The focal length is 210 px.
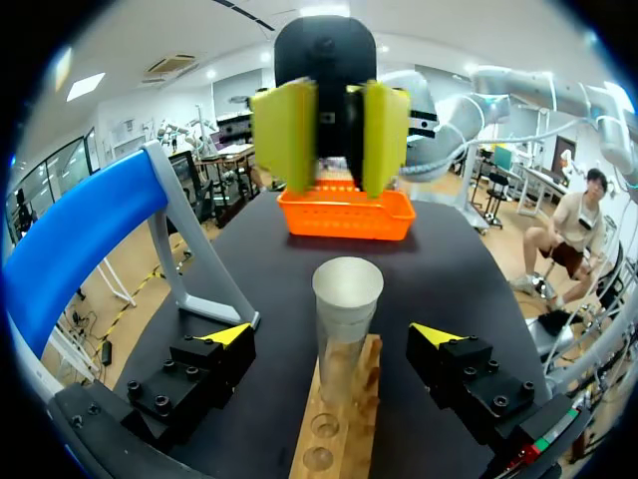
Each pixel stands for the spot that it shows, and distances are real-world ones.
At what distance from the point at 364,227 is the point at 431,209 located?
302 millimetres

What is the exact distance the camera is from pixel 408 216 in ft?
1.46

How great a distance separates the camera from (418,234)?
0.48m

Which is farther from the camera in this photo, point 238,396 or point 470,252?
point 470,252

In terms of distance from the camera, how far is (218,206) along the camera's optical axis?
82.41 inches

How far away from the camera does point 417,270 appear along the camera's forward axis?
38.0 centimetres

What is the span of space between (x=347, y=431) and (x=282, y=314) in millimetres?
213

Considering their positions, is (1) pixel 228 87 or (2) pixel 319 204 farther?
(1) pixel 228 87

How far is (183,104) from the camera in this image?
3.40m

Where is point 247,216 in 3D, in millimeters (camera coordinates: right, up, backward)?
(-232, 95, -567)

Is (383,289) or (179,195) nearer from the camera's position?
(179,195)

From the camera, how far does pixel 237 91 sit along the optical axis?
4.12 metres

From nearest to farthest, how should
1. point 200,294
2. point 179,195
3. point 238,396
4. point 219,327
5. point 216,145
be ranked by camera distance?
1. point 179,195
2. point 238,396
3. point 219,327
4. point 200,294
5. point 216,145

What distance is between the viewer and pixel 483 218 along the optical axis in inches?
83.84

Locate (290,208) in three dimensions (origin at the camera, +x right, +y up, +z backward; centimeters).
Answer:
(-8.0, 8.6, -42.9)

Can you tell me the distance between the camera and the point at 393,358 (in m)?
0.24

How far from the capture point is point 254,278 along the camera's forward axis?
0.37 metres

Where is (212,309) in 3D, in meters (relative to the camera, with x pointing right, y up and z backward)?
(-0.185, -0.096, -0.291)

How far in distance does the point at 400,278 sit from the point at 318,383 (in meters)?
0.26

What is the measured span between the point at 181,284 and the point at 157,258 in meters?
2.05

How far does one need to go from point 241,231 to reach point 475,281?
54.5cm

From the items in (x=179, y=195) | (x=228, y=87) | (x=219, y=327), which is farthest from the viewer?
(x=228, y=87)

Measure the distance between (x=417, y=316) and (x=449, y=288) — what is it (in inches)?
3.82
